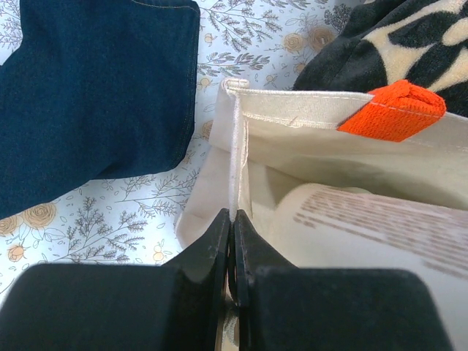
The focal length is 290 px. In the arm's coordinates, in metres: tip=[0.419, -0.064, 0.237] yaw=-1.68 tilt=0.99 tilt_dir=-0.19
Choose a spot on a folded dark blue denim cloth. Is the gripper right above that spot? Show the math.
Folded dark blue denim cloth: at (95, 88)
Going straight down, the gripper lands at: (209, 212)
Error right in the image ≈ -0.119 m
Error up in the image ≈ 0.124 m
Image right, in the arm's axes = (cos(yaw), sin(yaw)) = (cos(-1.68), sin(-1.68)) = (-0.109, -0.994)
Image up, in the arm's axes = (-sin(yaw), cos(yaw)) = (0.994, -0.109)
Move = error right × image right + error up × image up = -0.119 × (-0.109, -0.994) + 0.124 × (0.994, -0.109) = (0.136, 0.105) m
Target = tip + move = (0.419, -0.064) + (0.136, 0.105) = (0.555, 0.041) m
Length of the move = √(0.136² + 0.105²) = 0.172 m
Lined up (within 0.02 m)? 0.172 ≥ 0.02, so no
